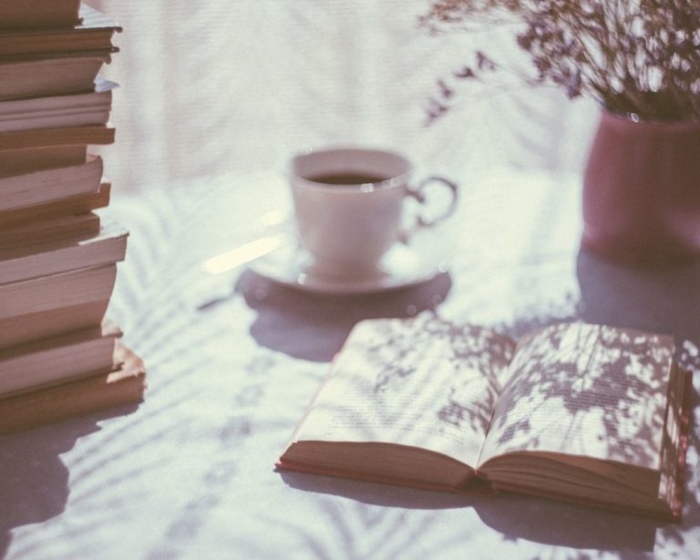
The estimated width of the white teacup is 9.2 cm.
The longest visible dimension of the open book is 22.0 cm.
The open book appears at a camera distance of 81.4 cm.
